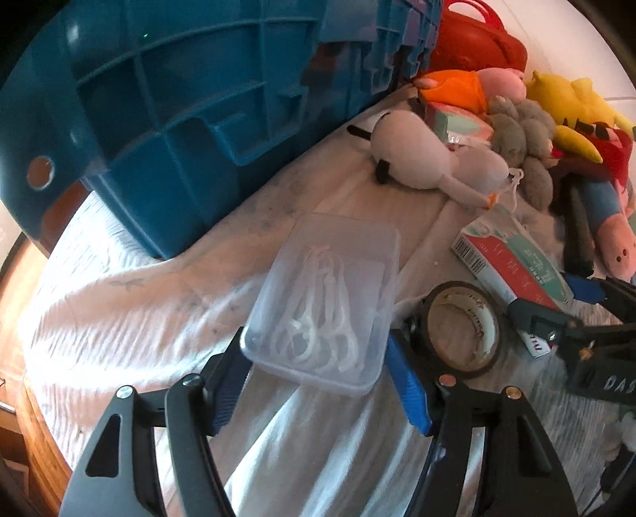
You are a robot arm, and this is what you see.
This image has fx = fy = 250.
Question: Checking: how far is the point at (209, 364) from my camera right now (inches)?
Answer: Around 3.3 in.

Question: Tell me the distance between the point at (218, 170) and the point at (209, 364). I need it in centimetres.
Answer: 10.4 cm

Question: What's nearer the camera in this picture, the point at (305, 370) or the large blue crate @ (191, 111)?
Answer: The large blue crate @ (191, 111), by the look of it.

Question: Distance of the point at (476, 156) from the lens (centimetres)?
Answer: Looks like 15.5 cm.

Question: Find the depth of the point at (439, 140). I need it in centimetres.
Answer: That's 16.0 cm.

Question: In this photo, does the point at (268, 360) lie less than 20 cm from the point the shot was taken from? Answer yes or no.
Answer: Yes.

